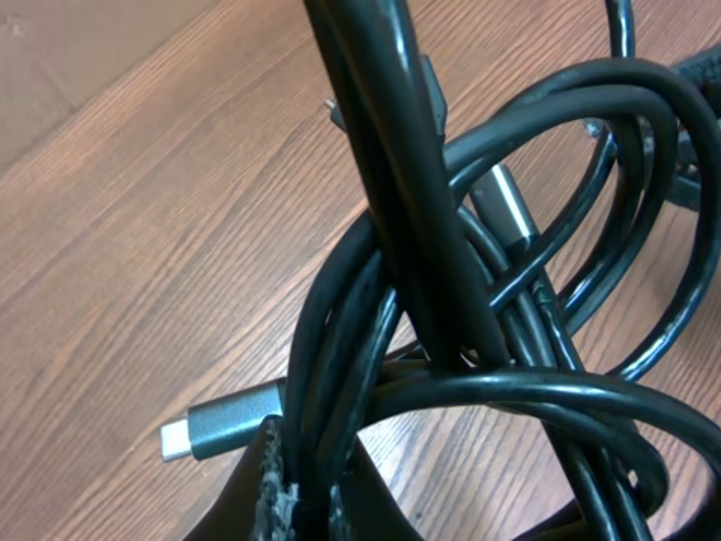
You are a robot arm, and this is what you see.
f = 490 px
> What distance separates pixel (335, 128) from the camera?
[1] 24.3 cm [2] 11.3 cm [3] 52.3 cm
3
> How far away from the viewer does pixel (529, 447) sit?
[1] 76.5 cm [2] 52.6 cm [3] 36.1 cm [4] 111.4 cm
3
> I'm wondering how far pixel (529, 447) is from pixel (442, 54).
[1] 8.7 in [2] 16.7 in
2
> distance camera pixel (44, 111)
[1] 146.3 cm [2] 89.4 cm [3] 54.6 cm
3
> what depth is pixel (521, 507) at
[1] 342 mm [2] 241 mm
1
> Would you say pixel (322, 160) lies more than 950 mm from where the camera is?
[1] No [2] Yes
1
